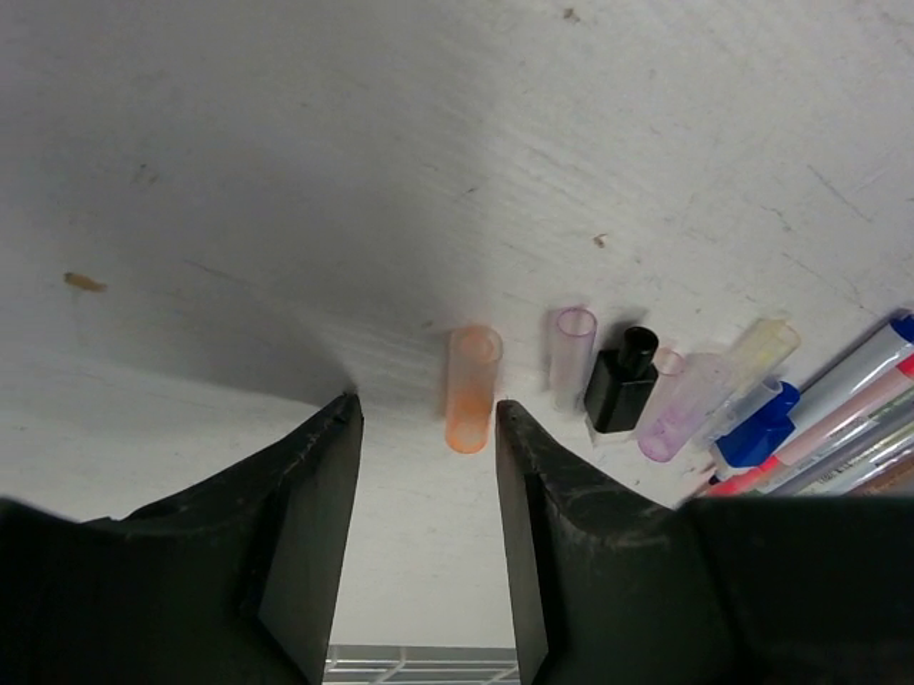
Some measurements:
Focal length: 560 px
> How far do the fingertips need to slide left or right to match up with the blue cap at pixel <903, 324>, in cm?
13.4 cm to the right.
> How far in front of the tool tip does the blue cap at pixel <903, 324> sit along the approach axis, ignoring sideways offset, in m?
Approx. 0.023 m.
